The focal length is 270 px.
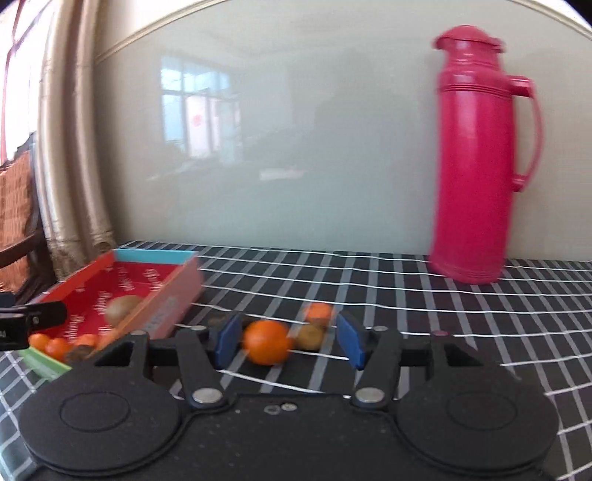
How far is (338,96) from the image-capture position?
1.363ft

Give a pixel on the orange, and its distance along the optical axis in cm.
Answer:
(266, 342), 23.3 cm

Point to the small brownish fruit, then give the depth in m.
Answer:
(309, 336), 0.253 m

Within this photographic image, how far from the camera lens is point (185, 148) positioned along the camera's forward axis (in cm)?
53.2

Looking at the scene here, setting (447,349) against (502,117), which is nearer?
(447,349)

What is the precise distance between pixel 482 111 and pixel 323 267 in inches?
13.16

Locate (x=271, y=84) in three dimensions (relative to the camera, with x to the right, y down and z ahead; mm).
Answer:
(-35, -304, 438)

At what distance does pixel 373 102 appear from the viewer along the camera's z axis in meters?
0.403

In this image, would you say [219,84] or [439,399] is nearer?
[439,399]

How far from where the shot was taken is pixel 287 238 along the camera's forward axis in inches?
21.14

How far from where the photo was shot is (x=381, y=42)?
35.4cm

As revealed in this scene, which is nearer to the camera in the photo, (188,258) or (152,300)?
(152,300)

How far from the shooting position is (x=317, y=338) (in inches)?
10.01

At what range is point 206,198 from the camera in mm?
559

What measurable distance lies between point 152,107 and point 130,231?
0.335 metres

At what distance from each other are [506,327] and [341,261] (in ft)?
0.905

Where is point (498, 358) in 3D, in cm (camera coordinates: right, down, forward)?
(21.1, 10.9, 20.5)

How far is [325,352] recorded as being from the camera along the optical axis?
0.257m

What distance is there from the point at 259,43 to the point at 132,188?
1.513 ft
